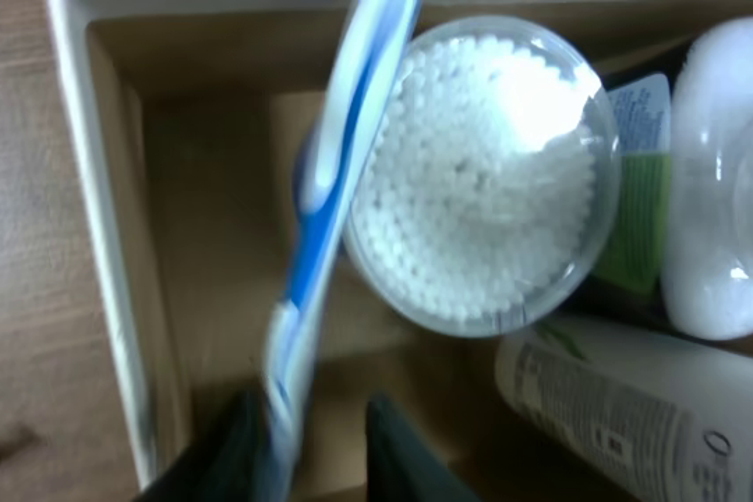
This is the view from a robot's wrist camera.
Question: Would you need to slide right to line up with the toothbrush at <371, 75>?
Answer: Yes

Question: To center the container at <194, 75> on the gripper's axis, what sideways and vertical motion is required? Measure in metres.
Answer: 0.036 metres left, then 0.060 metres up

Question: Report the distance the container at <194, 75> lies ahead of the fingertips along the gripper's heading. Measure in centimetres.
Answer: 7.5 centimetres

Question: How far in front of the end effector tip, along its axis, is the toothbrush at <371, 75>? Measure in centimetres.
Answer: 1.6 centimetres

